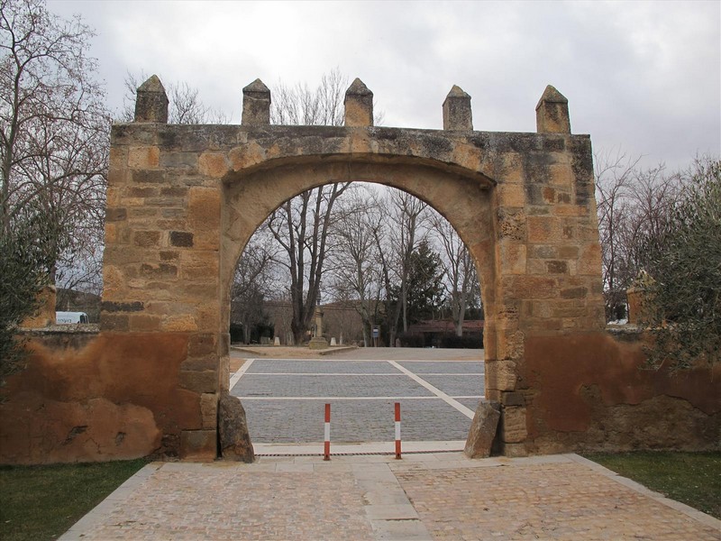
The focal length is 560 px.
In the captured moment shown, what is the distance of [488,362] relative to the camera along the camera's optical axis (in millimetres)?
7008

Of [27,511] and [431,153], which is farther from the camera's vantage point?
[431,153]

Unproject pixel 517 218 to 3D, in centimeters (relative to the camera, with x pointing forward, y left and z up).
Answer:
(688, -195, 64)

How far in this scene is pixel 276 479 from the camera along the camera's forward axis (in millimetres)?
5672

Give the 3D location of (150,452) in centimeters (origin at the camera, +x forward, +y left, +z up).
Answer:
(619, 234, -202)

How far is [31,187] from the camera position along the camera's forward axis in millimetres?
16578

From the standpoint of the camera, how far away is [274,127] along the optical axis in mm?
6688

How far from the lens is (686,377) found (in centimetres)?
688

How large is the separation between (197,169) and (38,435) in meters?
3.44

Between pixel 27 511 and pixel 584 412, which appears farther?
pixel 584 412

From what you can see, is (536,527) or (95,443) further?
(95,443)

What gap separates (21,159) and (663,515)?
56.6ft

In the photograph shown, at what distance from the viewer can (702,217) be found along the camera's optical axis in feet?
16.5

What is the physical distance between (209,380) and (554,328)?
4.14 meters

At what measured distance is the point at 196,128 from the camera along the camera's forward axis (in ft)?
21.9

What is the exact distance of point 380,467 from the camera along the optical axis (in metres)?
6.25

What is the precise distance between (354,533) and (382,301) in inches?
1461

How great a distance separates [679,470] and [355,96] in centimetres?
559

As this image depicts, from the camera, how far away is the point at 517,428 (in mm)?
6570

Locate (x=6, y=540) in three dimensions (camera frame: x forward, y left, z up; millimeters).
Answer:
(3953, 2515, -1919)

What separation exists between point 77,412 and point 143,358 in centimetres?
90
